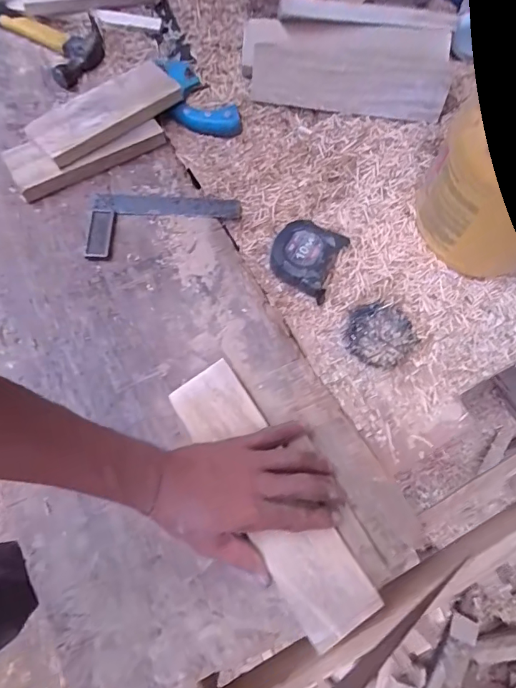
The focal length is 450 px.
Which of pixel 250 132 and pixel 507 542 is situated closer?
pixel 507 542

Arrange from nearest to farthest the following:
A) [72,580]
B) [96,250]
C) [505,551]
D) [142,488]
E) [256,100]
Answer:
[142,488] → [72,580] → [505,551] → [96,250] → [256,100]

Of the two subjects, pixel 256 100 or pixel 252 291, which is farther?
pixel 256 100

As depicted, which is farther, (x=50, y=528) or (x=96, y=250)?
(x=96, y=250)

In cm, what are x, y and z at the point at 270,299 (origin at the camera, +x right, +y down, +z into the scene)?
(1.6, -5.6, 56.7)

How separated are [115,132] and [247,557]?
0.538 metres

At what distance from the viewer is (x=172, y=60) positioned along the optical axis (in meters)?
0.703

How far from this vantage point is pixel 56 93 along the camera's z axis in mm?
649

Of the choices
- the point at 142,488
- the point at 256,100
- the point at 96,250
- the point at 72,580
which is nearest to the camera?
the point at 142,488

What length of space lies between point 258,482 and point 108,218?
0.382 metres

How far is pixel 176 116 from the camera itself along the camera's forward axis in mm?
651

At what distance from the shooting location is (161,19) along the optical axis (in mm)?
718

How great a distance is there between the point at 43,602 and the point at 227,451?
9.17 inches

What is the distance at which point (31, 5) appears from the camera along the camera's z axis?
64.5 centimetres

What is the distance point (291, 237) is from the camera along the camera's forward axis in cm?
56.1

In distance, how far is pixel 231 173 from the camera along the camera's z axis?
641mm

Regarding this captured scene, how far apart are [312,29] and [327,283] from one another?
0.368m

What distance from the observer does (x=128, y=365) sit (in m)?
0.514

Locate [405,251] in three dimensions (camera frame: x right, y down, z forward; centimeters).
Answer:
(18.6, -11.6, 57.3)

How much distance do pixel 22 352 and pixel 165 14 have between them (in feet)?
1.927

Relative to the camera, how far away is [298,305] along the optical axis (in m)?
0.572

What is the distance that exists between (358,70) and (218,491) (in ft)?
1.887

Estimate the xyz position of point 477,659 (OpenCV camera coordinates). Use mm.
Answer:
(453, 651, 937)
